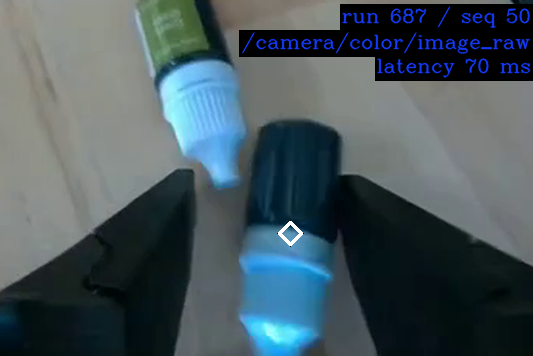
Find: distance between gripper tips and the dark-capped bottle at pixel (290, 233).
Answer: 1.5 centimeters
